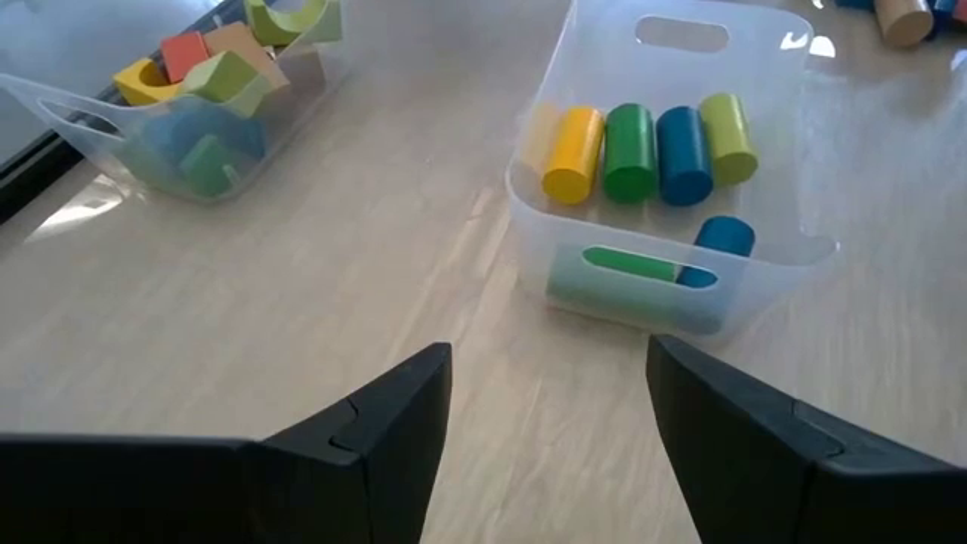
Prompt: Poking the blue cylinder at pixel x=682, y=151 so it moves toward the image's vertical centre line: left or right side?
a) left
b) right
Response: b

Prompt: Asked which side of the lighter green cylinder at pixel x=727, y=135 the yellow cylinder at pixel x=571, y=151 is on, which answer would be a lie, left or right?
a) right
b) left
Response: a

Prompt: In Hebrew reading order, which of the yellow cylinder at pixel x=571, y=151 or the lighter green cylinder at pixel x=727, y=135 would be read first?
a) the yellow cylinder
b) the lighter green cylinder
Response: b

